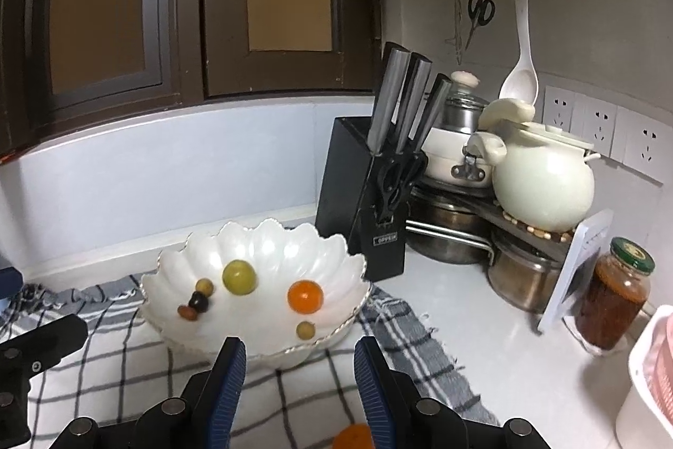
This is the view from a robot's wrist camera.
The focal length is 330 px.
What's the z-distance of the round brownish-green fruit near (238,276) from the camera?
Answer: About 43.2 centimeters
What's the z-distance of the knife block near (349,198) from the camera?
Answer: About 43.4 centimeters
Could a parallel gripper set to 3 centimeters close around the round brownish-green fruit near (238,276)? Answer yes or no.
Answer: No
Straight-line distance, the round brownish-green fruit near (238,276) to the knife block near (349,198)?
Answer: About 18.4 centimeters
